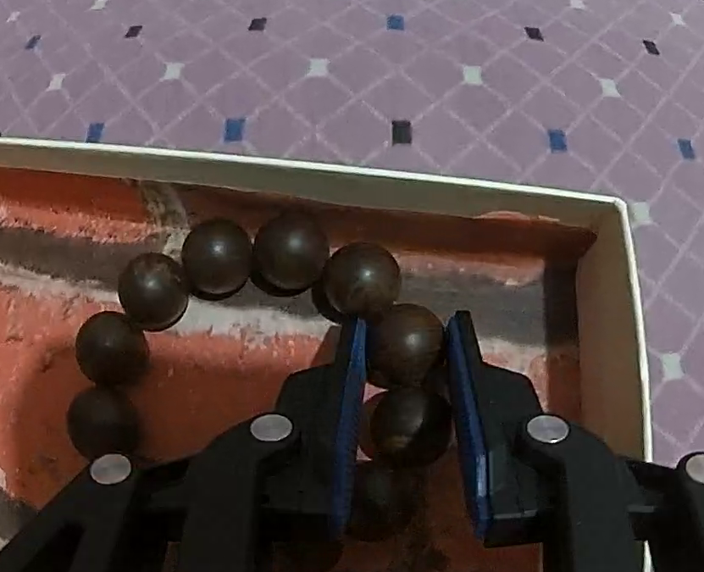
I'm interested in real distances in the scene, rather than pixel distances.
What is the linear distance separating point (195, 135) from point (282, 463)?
0.121m

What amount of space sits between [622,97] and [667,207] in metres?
0.047

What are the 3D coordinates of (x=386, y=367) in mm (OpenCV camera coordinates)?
(8, 18, 116)

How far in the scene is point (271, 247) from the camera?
0.424ft

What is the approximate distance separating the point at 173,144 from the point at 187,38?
2.00 inches

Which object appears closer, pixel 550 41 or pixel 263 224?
pixel 263 224

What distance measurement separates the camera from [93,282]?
144 mm

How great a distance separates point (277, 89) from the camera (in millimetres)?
167

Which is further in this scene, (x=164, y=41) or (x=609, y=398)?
(x=164, y=41)

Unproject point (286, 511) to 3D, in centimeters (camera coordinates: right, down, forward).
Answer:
(-0.9, 3.1, 6.7)

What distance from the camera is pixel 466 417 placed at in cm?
8.3

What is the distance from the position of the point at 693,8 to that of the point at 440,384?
0.223 metres

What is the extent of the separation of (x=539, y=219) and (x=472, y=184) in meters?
0.021

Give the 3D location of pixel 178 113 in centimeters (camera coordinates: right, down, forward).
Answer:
(-6.0, -5.6, 16.5)

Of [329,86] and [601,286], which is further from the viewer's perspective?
[329,86]

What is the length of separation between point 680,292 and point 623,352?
53 mm

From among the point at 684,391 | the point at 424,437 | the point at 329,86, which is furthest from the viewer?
the point at 329,86

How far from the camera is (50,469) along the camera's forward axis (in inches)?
4.88

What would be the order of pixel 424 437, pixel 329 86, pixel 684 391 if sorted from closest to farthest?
pixel 424 437 < pixel 684 391 < pixel 329 86

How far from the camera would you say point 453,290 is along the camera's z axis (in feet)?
0.461

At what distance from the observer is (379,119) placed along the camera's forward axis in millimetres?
162

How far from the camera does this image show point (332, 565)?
0.382 ft

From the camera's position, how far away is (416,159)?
0.514 feet
